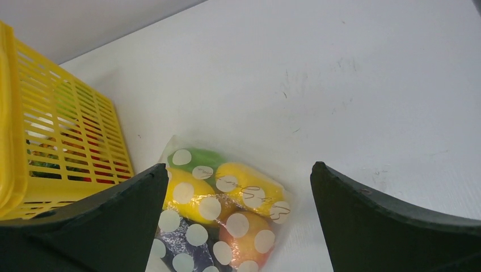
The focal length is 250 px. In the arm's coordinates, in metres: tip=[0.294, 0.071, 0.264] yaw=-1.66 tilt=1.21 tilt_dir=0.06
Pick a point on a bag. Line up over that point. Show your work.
Bag: pixel (238, 227)
Going straight down, the gripper lands at: (302, 195)
Offset right in the image ≈ -0.070 m
Offset up in the image ≈ -0.043 m
Image right, in the arm's axes = (cos(yaw), sin(yaw)) = (cos(-1.66), sin(-1.66)) = (-0.089, -0.996)
Image up, in the arm's axes = (-sin(yaw), cos(yaw)) = (0.996, -0.089)
Move = offset right × image right + offset up × image up = -0.070 × (-0.089, -0.996) + (-0.043) × (0.996, -0.089) = (-0.037, 0.074) m
New position = tip + move = (0.294, 0.071) + (-0.037, 0.074) = (0.257, 0.145) m
Length of the move = √((-0.037)² + 0.074²) = 0.083 m
Lined up already (within 0.02 m)? 0.083 ≥ 0.02, so no
